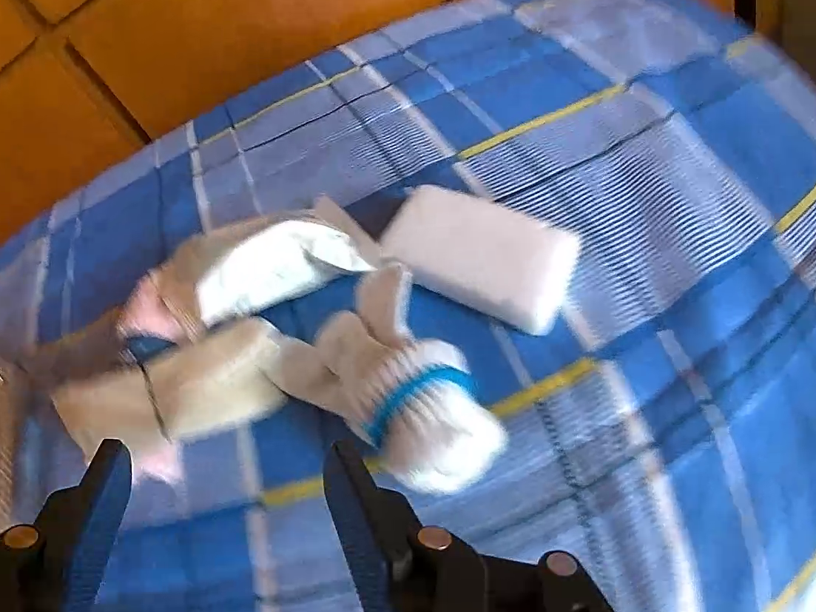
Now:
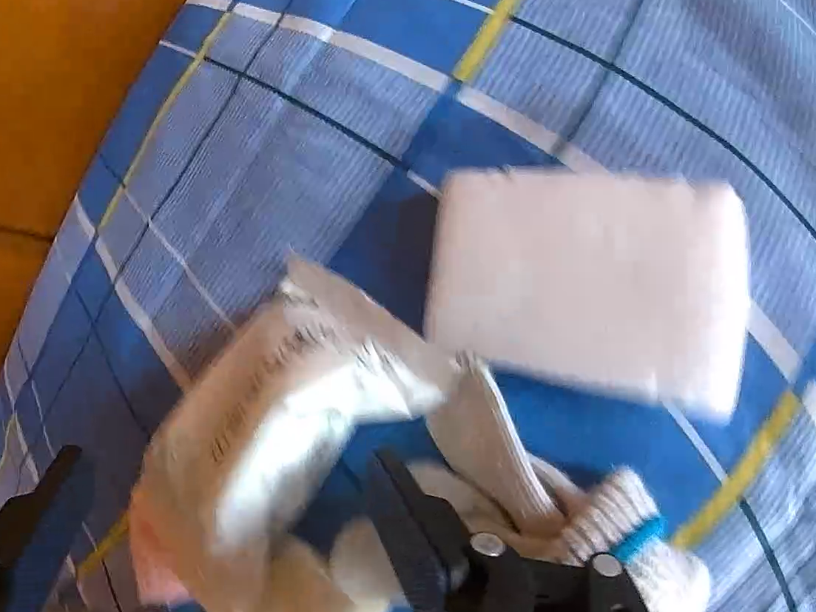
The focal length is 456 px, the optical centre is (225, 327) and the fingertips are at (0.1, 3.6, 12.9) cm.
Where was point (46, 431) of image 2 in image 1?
[74, 250]
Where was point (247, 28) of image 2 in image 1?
[365, 81]
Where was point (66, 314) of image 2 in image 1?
[140, 184]
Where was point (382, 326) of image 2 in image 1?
[354, 233]
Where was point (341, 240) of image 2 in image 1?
[352, 200]
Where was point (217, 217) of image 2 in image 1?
[285, 167]
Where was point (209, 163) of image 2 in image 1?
[297, 139]
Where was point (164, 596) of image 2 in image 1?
[138, 328]
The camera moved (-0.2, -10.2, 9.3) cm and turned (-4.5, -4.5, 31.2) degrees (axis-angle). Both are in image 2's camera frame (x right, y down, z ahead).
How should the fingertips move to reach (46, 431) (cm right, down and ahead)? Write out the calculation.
In image 1: (74, 250)
Lens distortion: small
With the camera's turn undone = (74, 250) rotated by (4.5, 4.5, -31.2) degrees = (83, 296)
Parallax in y = 296 − 431 = -135 px
Pixels from centre = 296 − 327 = -31 px
Depth = (focal length × move down − pixels from centre × move ahead) / parallax = (456 × (-10.2) − (-31) × 9.3) / (-135) = (-4651.2 − (-288.3)) / (-135) = -4362.9 / (-135) = 32.3 cm
Right of the camera ≈ -13.6 cm
Down from the camera ≈ 7.9 cm
From the fingertips = (right, down, depth) − fingertips = (-13.6, 7.9, 32.3) − (0.1, 3.6, 12.9) = (-13.7, 4.3, 19.4) cm
Would closing now pinch that exact spot? no
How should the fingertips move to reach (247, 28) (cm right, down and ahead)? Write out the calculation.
In image 1: (365, 81)
Lens distortion: too large to triangulate
Depth ≈ 21.3 cm
Right of the camera ≈ 1.2 cm
Down from the camera ≈ -16.6 cm
From the fingertips = (right, down, depth) − fingertips = (1.2, -16.6, 21.3) − (0.1, 3.6, 12.9) = (1.1, -20.2, 8.4) cm
Would closing now pinch that exact spot? no
